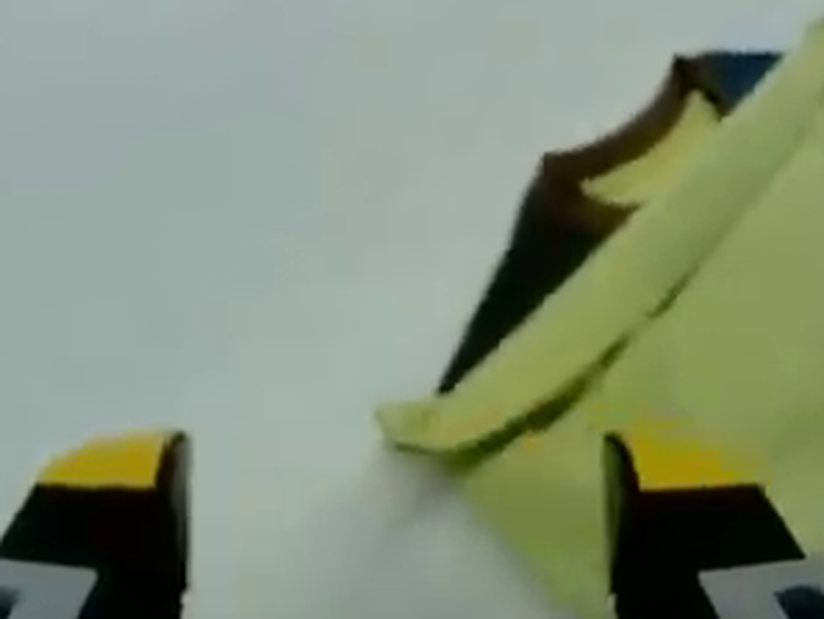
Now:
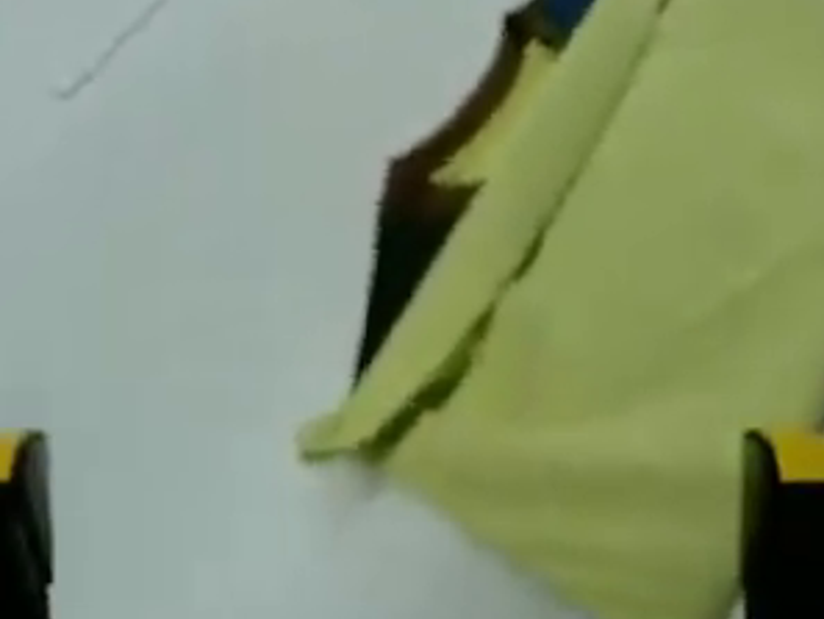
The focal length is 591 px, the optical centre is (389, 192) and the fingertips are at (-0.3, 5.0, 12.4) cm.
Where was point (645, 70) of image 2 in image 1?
[796, 159]
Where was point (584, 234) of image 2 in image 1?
[722, 293]
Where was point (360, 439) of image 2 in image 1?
[461, 443]
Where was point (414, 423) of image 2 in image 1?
[513, 440]
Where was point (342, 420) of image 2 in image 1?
[433, 416]
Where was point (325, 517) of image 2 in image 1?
[386, 517]
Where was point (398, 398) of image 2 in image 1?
[510, 408]
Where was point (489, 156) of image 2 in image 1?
[643, 187]
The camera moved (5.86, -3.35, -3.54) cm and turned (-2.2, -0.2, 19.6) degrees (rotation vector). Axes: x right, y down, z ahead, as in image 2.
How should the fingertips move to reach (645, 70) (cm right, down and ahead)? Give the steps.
Same point in image 1: (796, 159)
Lens distortion: too large to triangulate
Estimated depth: about 28.4 cm
Right of the camera: about 13.3 cm
Down from the camera: about -6.3 cm
Offset = (right, down, depth) - fingertips = (13.3, -6.3, 28.4) - (-0.3, 5.0, 12.4) = (13.6, -11.3, 16.0) cm
If I closed now, would that point be between the fingertips? no
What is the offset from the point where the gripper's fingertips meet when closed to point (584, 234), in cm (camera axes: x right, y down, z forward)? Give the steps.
Same point in image 1: (722, 293)
Lens distortion: too large to triangulate
Estimated depth: about 24.7 cm
Right of the camera: about 8.4 cm
Down from the camera: about 1.8 cm
Offset = (right, down, depth) - fingertips = (8.4, 1.8, 24.7) - (-0.3, 5.0, 12.4) = (8.7, -3.2, 12.3) cm
If I closed now, would that point be between the fingertips? no
